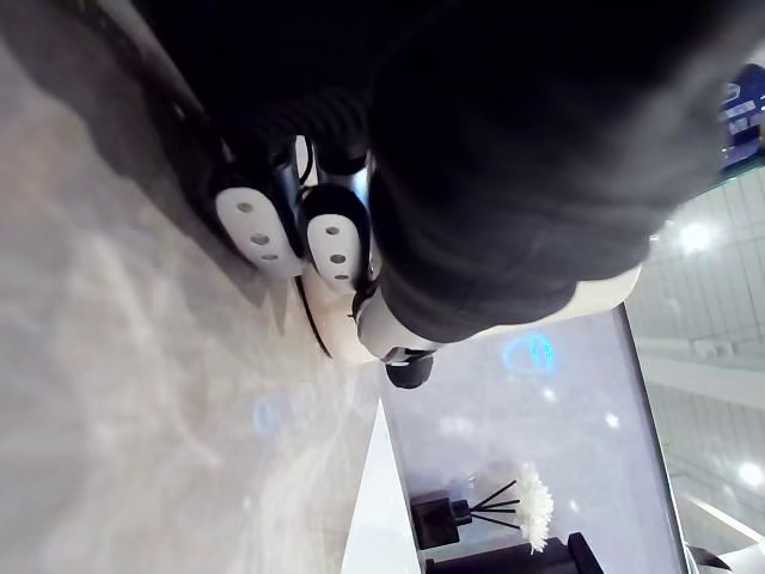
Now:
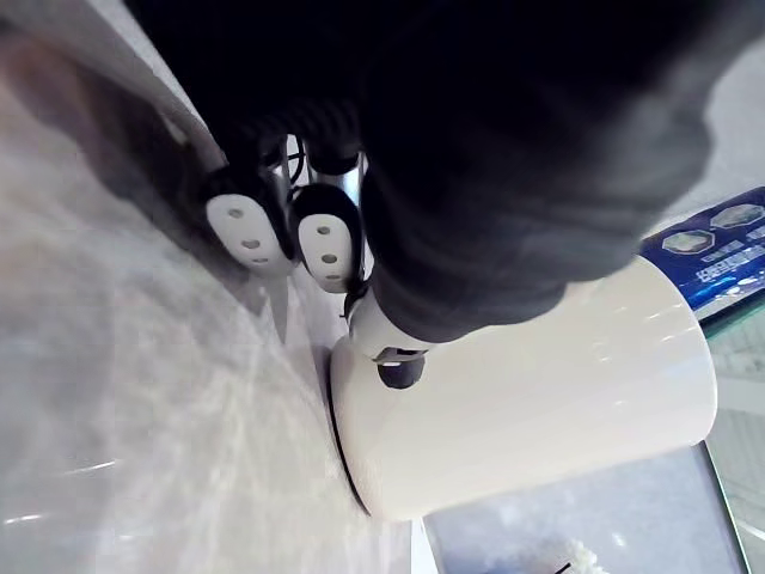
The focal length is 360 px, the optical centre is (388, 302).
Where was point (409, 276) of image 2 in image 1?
on the gripper
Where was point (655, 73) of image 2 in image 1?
on the gripper
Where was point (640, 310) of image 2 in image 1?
hidden
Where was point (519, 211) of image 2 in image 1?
on the gripper
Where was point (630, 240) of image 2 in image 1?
on the gripper
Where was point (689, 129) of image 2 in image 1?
on the gripper
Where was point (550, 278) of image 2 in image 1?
on the gripper
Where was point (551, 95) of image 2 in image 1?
on the gripper
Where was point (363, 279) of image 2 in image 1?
on the gripper
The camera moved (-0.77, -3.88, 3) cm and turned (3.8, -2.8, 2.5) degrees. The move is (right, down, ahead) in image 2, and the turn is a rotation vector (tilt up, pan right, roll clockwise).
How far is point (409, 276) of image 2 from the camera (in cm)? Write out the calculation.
In image 1: it moves with the camera, so can't triangulate
Depth ≈ 7.2 cm
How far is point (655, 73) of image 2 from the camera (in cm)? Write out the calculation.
In image 1: it moves with the camera, so can't triangulate
Depth ≈ 3.8 cm
